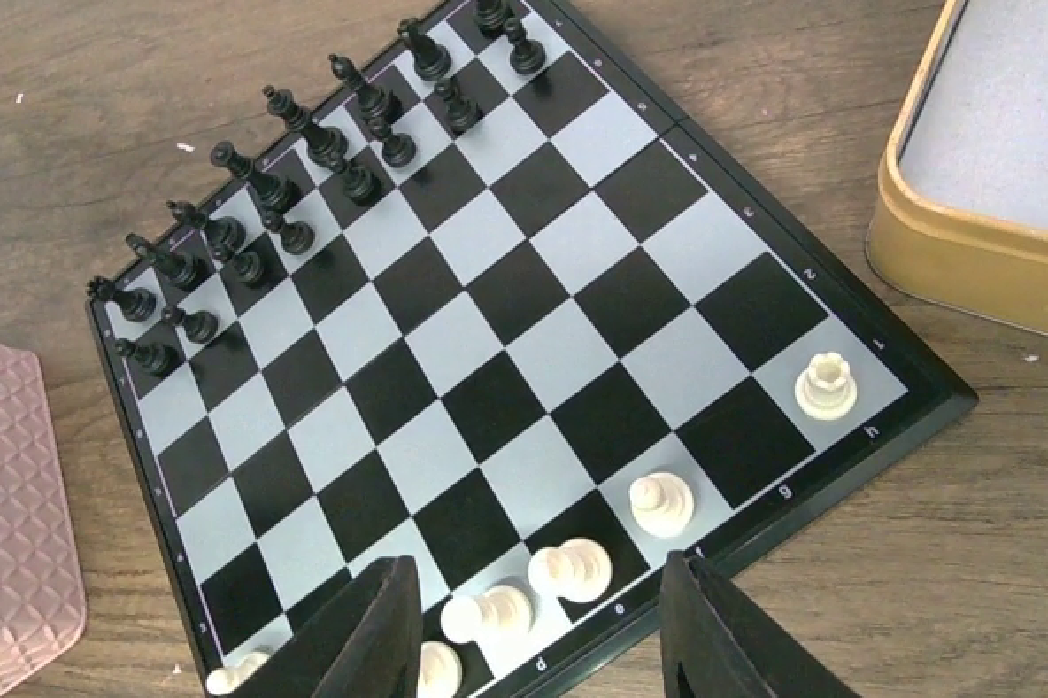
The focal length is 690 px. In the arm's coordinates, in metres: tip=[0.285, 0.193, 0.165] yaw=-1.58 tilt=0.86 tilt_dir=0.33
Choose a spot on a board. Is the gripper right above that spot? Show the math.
Board: at (551, 351)
Spot straight below the gripper: (692, 607)
Error right in the picture ≈ -0.045 m
Error up in the picture ≈ 0.088 m
Picture right, in the arm's axes = (cos(yaw), sin(yaw)) = (cos(-1.58), sin(-1.58)) = (-0.009, -1.000)
Picture up, in the arm's axes = (-sin(yaw), cos(yaw)) = (1.000, -0.009)
Move = error right · picture right + error up · picture up = -0.045 · (-0.009, -1.000) + 0.088 · (1.000, -0.009) = (0.088, 0.044) m
New position = tip + move = (0.285, 0.193) + (0.088, 0.044) = (0.373, 0.237) m
Length of the move = √(0.088² + 0.044²) = 0.098 m
Lined up (within 0.02 m)? 0.098 ≥ 0.02, so no
